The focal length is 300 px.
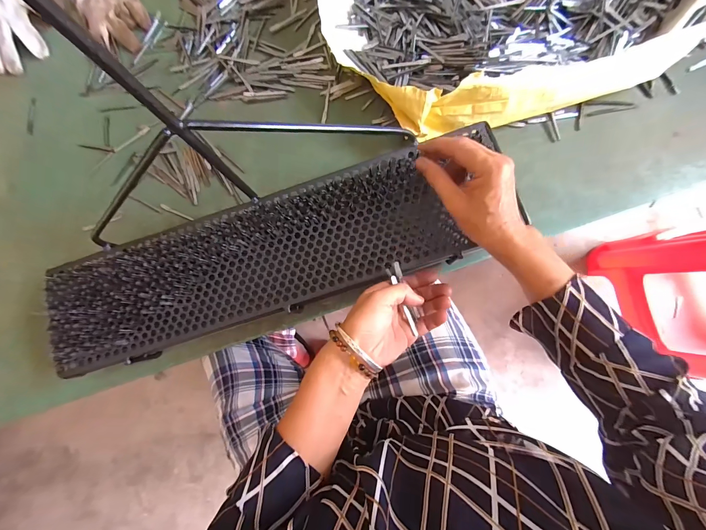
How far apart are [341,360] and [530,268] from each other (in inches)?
7.82

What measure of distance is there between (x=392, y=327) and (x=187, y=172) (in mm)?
403

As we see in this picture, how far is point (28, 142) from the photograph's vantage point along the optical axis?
0.513 m

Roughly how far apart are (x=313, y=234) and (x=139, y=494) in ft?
4.079

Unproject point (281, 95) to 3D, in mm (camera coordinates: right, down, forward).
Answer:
(-113, -266, 478)

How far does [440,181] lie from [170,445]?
1.244 m

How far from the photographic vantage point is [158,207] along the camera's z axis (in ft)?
1.546

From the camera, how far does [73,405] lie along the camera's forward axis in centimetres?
101.3

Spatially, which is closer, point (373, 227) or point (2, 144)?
point (373, 227)

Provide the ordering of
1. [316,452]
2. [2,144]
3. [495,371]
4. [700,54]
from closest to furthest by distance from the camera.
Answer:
1. [316,452]
2. [700,54]
3. [2,144]
4. [495,371]

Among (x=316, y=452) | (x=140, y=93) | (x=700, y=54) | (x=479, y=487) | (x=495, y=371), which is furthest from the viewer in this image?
(x=495, y=371)

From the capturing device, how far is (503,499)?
0.694 ft

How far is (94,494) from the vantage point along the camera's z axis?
104.5cm

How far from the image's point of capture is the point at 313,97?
1.552ft

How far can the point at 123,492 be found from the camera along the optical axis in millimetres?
1043

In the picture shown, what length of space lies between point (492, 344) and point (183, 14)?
1.139m

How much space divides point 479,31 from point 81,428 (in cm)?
163.1

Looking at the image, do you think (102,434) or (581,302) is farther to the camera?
(102,434)

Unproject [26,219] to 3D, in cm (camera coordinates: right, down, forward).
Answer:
(-50.6, -7.0, 47.2)

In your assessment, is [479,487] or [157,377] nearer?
[479,487]

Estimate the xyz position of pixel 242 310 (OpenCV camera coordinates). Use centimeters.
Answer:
(-13.5, 5.6, 37.3)

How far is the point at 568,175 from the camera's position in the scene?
0.431 m

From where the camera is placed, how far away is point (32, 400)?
1.461ft
